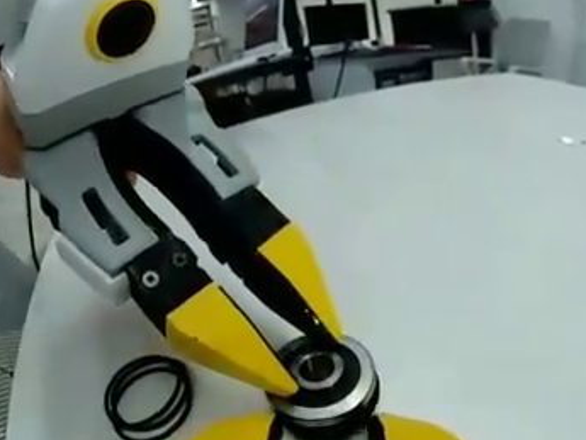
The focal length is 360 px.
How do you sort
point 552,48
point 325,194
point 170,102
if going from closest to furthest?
point 170,102, point 325,194, point 552,48

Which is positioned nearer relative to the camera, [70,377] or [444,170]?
[70,377]

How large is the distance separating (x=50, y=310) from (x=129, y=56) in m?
0.211

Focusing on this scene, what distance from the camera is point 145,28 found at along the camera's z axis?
10.3 centimetres

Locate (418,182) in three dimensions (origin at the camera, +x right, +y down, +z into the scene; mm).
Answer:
(106, -32, 289)

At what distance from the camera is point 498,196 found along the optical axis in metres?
0.247

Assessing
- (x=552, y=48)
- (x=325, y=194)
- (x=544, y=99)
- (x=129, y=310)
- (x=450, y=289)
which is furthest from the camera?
(x=552, y=48)

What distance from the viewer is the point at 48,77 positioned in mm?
84

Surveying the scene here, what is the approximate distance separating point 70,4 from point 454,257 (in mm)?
217

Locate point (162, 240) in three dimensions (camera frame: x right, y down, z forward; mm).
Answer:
(-44, 7, 115)

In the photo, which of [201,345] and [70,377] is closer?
[201,345]

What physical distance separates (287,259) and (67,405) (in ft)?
0.470

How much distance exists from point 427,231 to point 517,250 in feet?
0.200

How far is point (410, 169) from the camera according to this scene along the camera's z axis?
12.48 inches

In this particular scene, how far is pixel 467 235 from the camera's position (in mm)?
210

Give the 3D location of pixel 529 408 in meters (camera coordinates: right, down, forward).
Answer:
(0.090, 0.073, 0.103)

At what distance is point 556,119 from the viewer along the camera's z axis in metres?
0.413

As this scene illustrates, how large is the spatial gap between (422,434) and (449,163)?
284 millimetres

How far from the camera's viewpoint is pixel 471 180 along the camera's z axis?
27.6 centimetres

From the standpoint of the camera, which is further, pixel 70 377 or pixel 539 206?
pixel 539 206

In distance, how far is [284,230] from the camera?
137mm

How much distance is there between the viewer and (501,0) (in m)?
1.678

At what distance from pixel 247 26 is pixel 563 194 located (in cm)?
84.3
